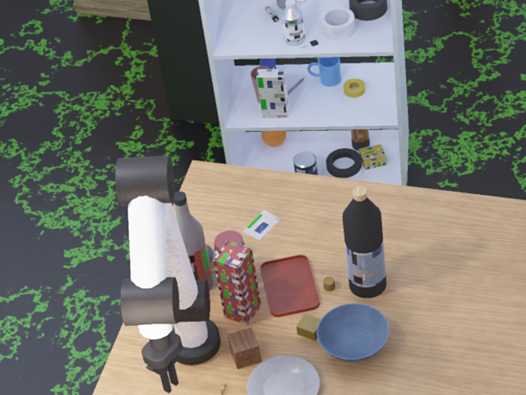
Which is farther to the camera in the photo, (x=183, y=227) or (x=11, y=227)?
(x=11, y=227)

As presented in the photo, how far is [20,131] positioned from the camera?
17.861 feet

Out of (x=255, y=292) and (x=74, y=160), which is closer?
(x=255, y=292)

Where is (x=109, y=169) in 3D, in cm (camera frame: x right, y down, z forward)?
(-51.4, -9.2, 526.1)

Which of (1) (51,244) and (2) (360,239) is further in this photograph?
(1) (51,244)

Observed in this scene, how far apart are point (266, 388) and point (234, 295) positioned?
22.7 cm

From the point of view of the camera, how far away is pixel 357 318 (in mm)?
3581

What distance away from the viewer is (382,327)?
3.54m

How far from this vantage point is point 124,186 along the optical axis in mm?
3023

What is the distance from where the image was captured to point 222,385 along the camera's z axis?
138.15 inches

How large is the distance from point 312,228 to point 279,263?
0.14 meters

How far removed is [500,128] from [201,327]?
1.98 meters

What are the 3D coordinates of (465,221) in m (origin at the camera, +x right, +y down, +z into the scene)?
(0.488, 0.058, 3.783)

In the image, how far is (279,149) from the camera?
17.137 feet

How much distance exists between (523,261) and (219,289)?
0.72 meters

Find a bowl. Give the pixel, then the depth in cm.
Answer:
(352,332), 357.6 cm

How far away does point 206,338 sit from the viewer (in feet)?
11.71

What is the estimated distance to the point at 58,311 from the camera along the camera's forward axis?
4844 mm
